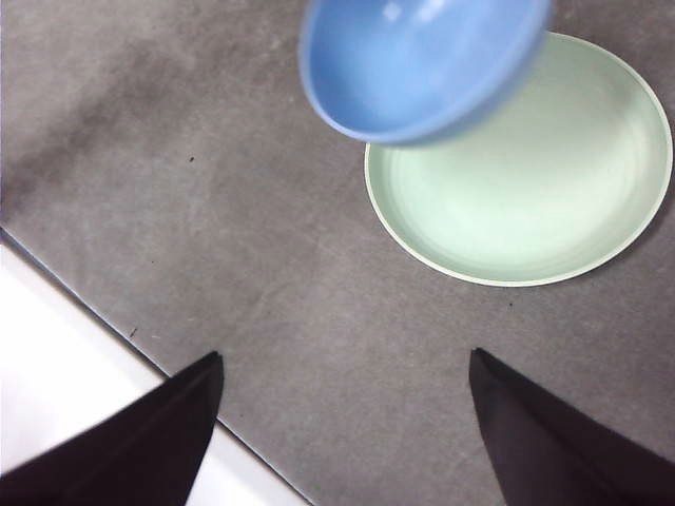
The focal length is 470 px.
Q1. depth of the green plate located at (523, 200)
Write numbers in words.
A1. Thirty-four centimetres

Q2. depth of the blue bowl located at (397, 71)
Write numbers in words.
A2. Thirty-one centimetres

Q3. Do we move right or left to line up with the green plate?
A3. Right

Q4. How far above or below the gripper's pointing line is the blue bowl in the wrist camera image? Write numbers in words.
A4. Up seven centimetres

